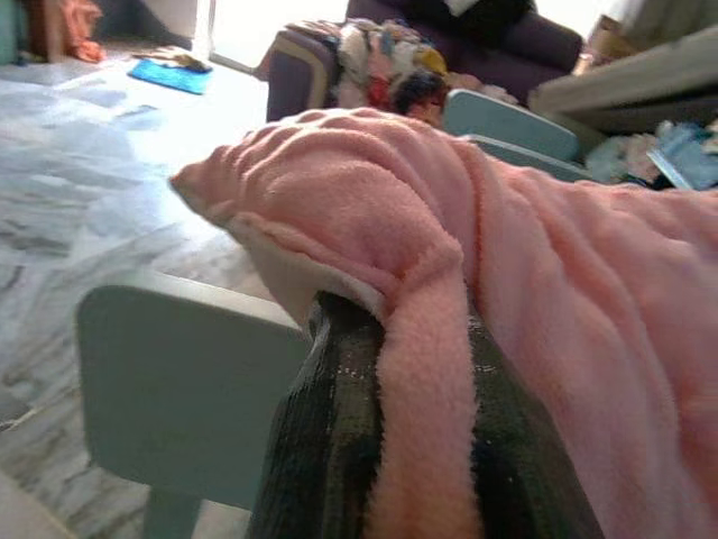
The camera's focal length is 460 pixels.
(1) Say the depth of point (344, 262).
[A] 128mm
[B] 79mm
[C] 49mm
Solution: B
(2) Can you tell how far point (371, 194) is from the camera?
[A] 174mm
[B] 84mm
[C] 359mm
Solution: B
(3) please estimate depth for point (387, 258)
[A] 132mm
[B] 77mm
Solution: B
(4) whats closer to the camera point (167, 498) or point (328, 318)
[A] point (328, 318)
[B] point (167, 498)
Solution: A
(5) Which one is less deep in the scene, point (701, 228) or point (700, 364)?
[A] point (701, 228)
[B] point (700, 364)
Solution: B
